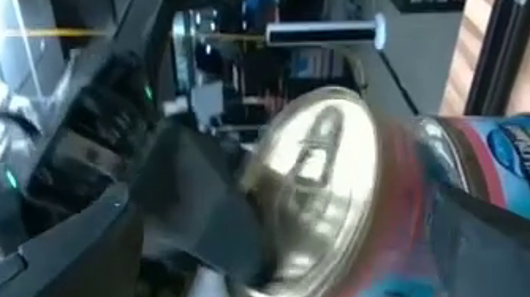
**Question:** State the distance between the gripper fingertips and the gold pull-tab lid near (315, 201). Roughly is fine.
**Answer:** Distance is 7 cm.

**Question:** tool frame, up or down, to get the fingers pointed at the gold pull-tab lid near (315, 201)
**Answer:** It's down.

